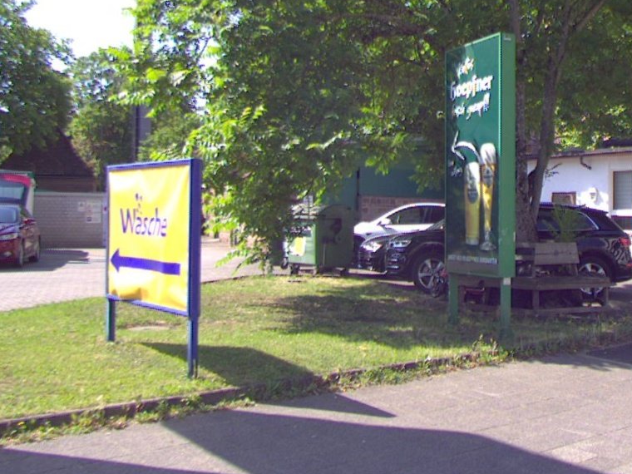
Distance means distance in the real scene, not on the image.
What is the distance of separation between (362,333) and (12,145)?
36.4m

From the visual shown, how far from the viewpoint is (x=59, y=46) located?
49.4 metres

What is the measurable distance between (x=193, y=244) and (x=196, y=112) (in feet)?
10.1

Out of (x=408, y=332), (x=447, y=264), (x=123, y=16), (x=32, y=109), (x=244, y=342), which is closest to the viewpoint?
(x=244, y=342)

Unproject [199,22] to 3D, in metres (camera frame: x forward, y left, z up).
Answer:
(9.28, 1.27, 2.28)

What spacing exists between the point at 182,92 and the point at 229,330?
4305 mm

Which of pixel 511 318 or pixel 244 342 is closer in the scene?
pixel 244 342

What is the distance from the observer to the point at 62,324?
908 cm

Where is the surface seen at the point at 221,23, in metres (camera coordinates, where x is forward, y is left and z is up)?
(11.57, 1.28, 2.84)

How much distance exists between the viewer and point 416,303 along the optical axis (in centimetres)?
1191

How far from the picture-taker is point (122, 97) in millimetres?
10174

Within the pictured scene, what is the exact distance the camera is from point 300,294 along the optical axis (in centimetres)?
1247

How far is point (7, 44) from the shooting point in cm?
4201

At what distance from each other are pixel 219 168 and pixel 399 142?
318 inches

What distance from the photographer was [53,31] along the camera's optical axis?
4850 cm

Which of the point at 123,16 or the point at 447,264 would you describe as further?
the point at 123,16

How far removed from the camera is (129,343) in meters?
8.03

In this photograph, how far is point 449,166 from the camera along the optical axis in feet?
32.2

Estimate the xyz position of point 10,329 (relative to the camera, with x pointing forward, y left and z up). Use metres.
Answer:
(8.71, 3.01, -0.88)

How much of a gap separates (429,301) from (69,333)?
5.48 m

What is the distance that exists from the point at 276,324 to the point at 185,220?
2622 millimetres

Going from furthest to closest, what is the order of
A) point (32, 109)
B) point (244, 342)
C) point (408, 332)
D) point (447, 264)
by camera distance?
point (32, 109), point (447, 264), point (408, 332), point (244, 342)

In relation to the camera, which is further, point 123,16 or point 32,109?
point 32,109
